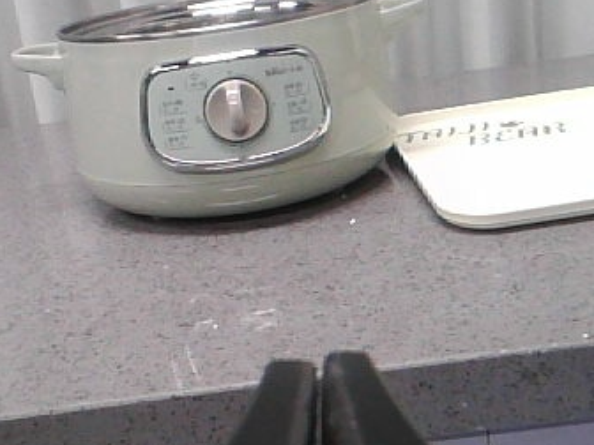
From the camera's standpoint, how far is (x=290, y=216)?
1.941 ft

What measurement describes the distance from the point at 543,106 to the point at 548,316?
0.38 metres

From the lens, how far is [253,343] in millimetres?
430

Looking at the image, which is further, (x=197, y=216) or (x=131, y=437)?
(x=197, y=216)

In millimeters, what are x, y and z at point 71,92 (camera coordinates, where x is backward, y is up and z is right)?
(-600, 88, -153)

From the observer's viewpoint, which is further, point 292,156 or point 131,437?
point 292,156

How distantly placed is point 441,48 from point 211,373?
0.69 meters

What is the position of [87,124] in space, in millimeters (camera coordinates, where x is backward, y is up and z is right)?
(-590, 66, -140)

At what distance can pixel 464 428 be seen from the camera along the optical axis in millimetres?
404

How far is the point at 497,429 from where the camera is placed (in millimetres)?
413

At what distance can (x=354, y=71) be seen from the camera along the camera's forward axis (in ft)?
1.91

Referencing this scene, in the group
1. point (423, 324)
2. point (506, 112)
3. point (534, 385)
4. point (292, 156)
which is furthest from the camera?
point (506, 112)

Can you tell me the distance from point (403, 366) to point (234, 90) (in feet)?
0.71

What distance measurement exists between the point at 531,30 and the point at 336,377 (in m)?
0.96

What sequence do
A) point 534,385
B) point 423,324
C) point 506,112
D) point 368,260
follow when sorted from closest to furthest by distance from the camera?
point 534,385, point 423,324, point 368,260, point 506,112

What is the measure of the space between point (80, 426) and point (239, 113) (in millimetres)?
216

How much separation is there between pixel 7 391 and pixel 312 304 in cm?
15.4

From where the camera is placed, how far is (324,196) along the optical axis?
0.62 metres

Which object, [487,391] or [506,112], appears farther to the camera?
[506,112]

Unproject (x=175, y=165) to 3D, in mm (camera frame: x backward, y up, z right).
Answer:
(-551, 36, -76)

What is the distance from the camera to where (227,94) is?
53.3 centimetres

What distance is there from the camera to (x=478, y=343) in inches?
15.79

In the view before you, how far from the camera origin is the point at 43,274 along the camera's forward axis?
553mm
